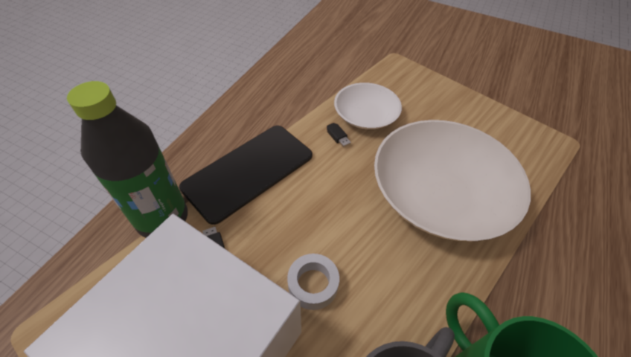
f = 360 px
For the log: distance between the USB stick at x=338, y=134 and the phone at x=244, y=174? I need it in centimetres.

13.4 centimetres

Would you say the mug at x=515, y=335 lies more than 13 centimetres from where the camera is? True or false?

true

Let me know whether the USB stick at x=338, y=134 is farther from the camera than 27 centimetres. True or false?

true

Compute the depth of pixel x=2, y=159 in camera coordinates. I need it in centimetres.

162.7 centimetres

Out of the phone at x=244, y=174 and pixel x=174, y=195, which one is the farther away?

the phone at x=244, y=174

